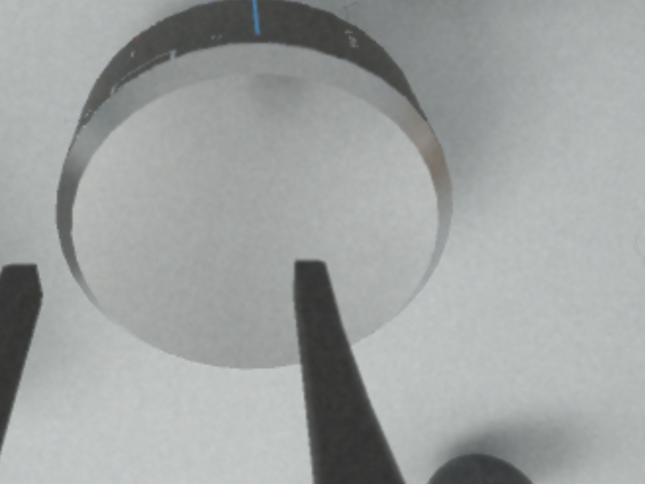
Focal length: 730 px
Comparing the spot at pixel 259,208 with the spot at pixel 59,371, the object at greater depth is the spot at pixel 59,371.
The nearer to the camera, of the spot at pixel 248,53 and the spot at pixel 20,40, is the spot at pixel 248,53.
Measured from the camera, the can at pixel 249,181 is 6 in away.
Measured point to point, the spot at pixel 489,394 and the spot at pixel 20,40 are 7 in apart.
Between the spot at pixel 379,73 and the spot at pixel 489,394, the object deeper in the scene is the spot at pixel 489,394.
